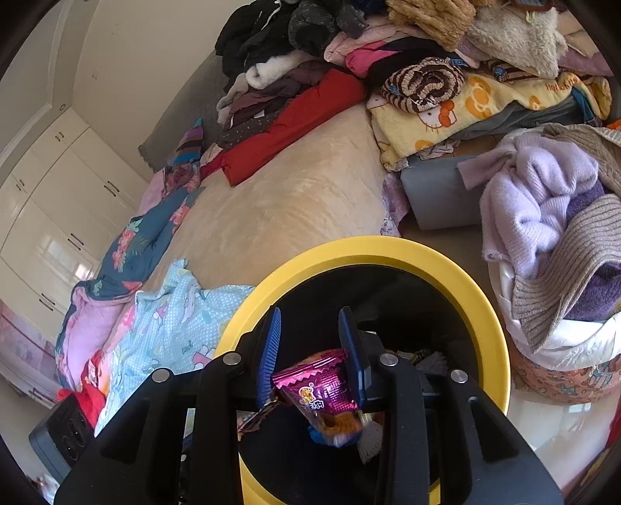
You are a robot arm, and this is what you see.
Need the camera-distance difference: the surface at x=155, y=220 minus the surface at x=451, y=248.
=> 34 cm
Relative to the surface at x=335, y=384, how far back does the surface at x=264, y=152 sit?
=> 55 cm
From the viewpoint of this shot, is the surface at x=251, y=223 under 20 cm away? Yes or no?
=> No
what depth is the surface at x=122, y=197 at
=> 226 cm
